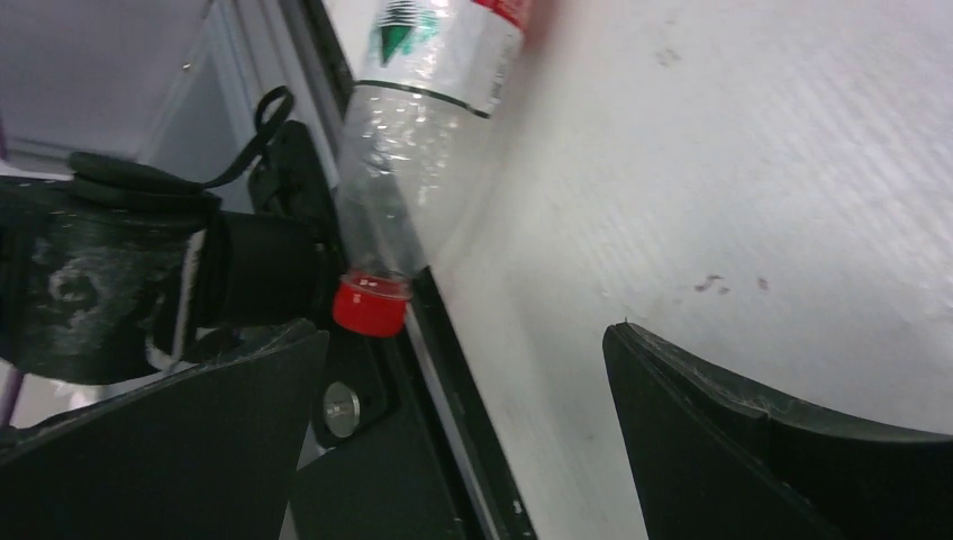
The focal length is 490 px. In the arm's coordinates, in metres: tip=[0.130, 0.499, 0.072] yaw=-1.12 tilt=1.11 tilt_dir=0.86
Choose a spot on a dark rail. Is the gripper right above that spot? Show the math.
Dark rail: at (382, 451)
Spot straight below the gripper: (561, 325)
Offset right in the image ≈ -0.104 m
Offset up in the image ≈ -0.066 m
Image right, in the arm's axes = (cos(yaw), sin(yaw)) = (cos(-1.12), sin(-1.12)) = (0.436, -0.900)
Image up, in the arm's axes = (-sin(yaw), cos(yaw)) = (0.900, 0.436)
Move = offset right · image right + offset up · image up = -0.104 · (0.436, -0.900) + (-0.066) · (0.900, 0.436) = (-0.105, 0.065) m
Goal = tip + move = (0.130, 0.499) + (-0.105, 0.065) = (0.025, 0.564) m
Distance to move = √((-0.105)² + 0.065²) = 0.123 m
Lined up (within 0.02 m)? 0.123 ≥ 0.02, so no
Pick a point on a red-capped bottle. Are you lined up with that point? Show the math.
Red-capped bottle: at (388, 191)
Spot straight below the gripper: (561, 325)
Offset right in the image ≈ -0.051 m
Offset up in the image ≈ 0.053 m
Image right, in the arm's axes = (cos(yaw), sin(yaw)) = (cos(-1.12), sin(-1.12)) = (0.436, -0.900)
Image up, in the arm's axes = (-sin(yaw), cos(yaw)) = (0.900, 0.436)
Move = offset right · image right + offset up · image up = -0.051 · (0.436, -0.900) + 0.053 · (0.900, 0.436) = (0.025, 0.069) m
Goal = tip + move = (0.130, 0.499) + (0.025, 0.069) = (0.155, 0.568) m
Distance to move = √(0.025² + 0.069²) = 0.073 m
Lined up (within 0.02 m)? 0.073 ≥ 0.02, so no
